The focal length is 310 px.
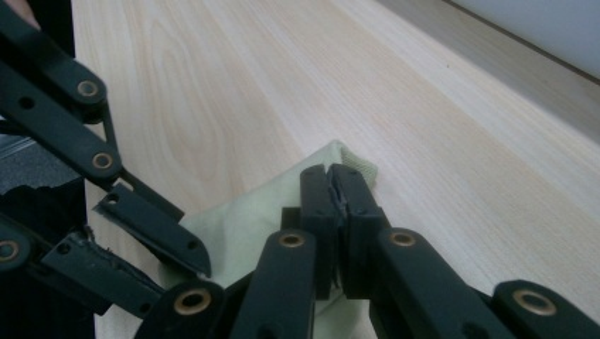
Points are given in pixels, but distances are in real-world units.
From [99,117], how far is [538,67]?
20.5cm

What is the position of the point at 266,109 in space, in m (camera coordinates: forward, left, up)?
(0.176, 0.019, 0.034)

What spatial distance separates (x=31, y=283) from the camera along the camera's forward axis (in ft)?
0.693

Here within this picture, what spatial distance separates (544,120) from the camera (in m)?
0.144

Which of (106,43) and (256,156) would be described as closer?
(256,156)

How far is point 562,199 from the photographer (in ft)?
0.405

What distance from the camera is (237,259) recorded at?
105mm

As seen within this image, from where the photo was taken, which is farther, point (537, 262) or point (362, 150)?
point (362, 150)

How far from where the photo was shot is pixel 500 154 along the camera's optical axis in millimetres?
139

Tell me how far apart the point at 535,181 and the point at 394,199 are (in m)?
0.059

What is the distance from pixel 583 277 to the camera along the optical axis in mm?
108

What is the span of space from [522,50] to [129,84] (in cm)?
24.3

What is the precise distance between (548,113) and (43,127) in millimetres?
202

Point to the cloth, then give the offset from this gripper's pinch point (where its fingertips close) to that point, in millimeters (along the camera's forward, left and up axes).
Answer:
(242,228), offset (-1, 29, -15)

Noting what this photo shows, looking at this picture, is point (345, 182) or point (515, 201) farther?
point (515, 201)

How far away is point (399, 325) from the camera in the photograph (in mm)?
62

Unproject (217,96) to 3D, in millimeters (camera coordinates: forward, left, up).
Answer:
(188, 50, 44)

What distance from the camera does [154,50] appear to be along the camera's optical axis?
0.225 metres
